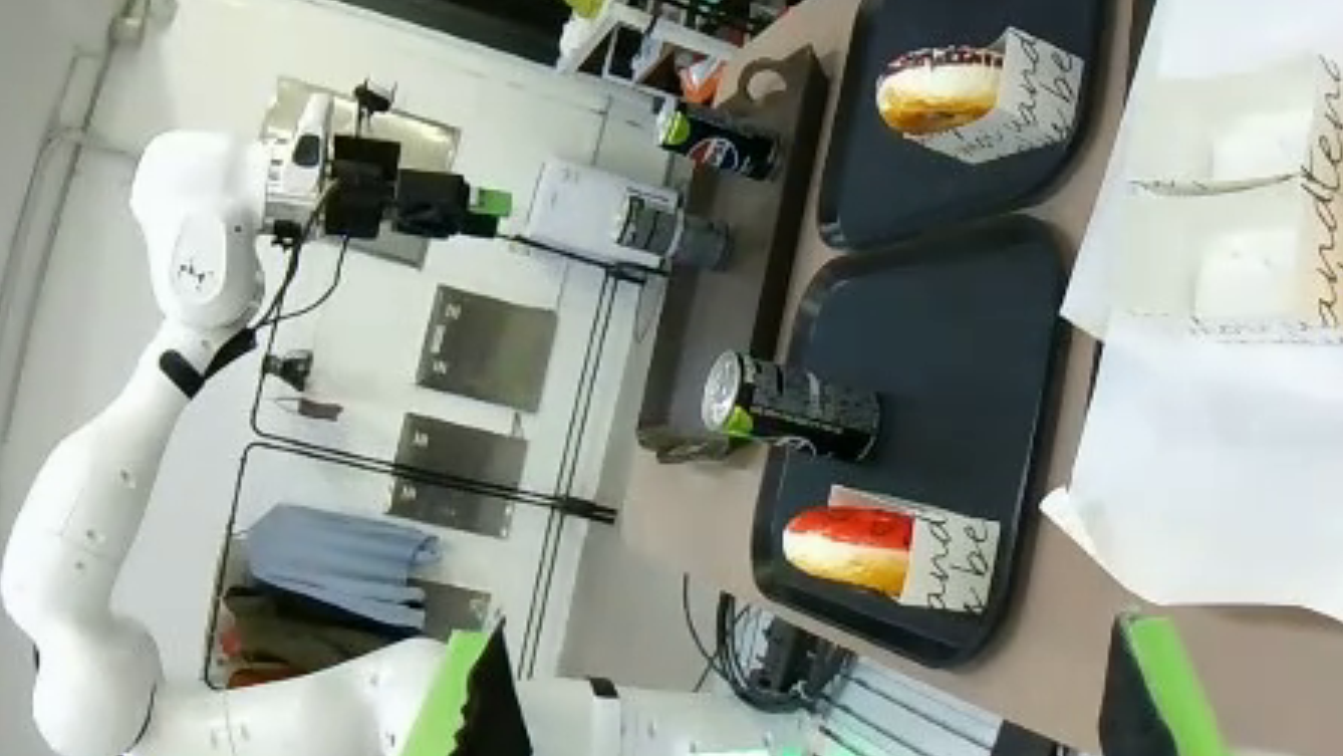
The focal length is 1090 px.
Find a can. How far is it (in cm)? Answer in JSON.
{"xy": [766, 402], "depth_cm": 68.8}
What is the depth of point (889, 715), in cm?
89.6
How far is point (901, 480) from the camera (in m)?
0.693
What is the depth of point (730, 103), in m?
1.195
